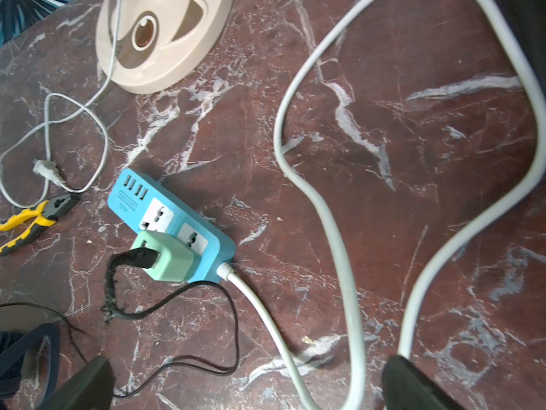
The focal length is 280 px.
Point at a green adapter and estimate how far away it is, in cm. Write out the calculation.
Position in the image: (169, 258)
Endpoints: (135, 240), (189, 273)
Size in the image = sqrt((189 - 135)^2 + (273 - 240)^2) = 63 px
True size: about 5.3 cm
Depth = focal length * true size / size in the image = 280 * 5.3 / 63 = 23.6 cm
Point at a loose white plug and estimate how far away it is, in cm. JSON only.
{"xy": [48, 169], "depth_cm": 41.5}
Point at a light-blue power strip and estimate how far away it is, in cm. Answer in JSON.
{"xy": [169, 219], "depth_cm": 28.5}
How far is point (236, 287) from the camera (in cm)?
27.5
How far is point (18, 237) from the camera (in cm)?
44.6
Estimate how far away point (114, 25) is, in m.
0.376
